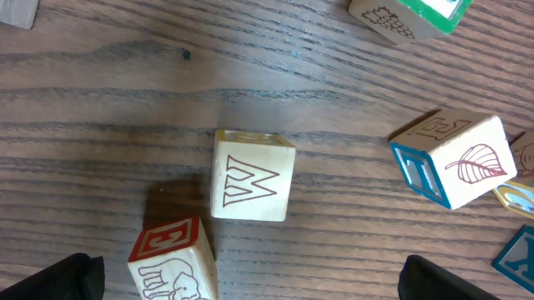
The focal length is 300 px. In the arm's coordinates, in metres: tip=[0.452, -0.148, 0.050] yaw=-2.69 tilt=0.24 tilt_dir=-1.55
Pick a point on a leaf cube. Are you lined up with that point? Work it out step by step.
Leaf cube: at (451, 158)
Spot straight below the gripper: (227, 208)
Offset right in the image ≈ 0.087 m
Offset up in the image ≈ 0.031 m
Image right, in the arm's axes = (cos(yaw), sin(yaw)) = (cos(-2.69), sin(-2.69)) = (-0.900, -0.436)
Image up, in the arm's axes = (-sin(yaw), cos(yaw)) = (0.436, -0.900)
Move = offset right · image right + offset up · image up = 0.087 · (-0.900, -0.436) + 0.031 · (0.436, -0.900) = (-0.065, -0.066) m
Goal = tip + move = (0.452, -0.148) + (-0.065, -0.066) = (0.387, -0.214) m
Distance to move = √((-0.065)² + (-0.066)²) = 0.093 m
Lined up (within 0.02 m)? 0.093 ≥ 0.02, so no
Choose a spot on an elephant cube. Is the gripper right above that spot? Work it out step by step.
Elephant cube: at (173, 269)
Spot straight below the gripper: (227, 208)
Offset right in the image ≈ -0.023 m
Offset up in the image ≈ -0.013 m
Image right, in the arm's axes = (cos(yaw), sin(yaw)) = (cos(-2.69), sin(-2.69)) = (-0.900, -0.436)
Image up, in the arm's axes = (-sin(yaw), cos(yaw)) = (0.436, -0.900)
Move = offset right · image right + offset up · image up = -0.023 · (-0.900, -0.436) + (-0.013) · (0.436, -0.900) = (0.015, 0.022) m
Goal = tip + move = (0.452, -0.148) + (0.015, 0.022) = (0.467, -0.126) m
Distance to move = √(0.015² + 0.022²) = 0.027 m
Lined up (within 0.02 m)? 0.027 ≥ 0.02, so no
